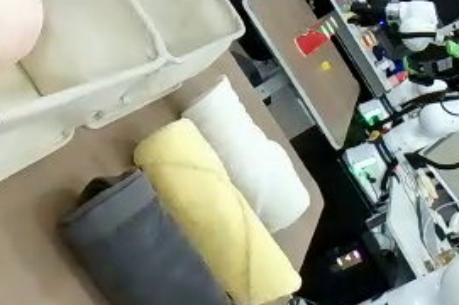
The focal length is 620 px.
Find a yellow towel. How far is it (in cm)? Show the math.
Pixel: (243, 255)
Endpoints: (157, 132), (271, 299)
Size in the image = √((271 − 157)² + (299 − 132)²) = 202 px
Physical size ≈ 20.9 cm
Depth = focal length × physical size ÷ size in the image = 620 × 20.9 ÷ 202 = 64.1 cm
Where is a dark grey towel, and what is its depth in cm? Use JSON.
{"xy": [134, 249], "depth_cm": 47.0}
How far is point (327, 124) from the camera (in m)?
2.015
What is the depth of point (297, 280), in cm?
66.5
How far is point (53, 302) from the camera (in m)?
0.448
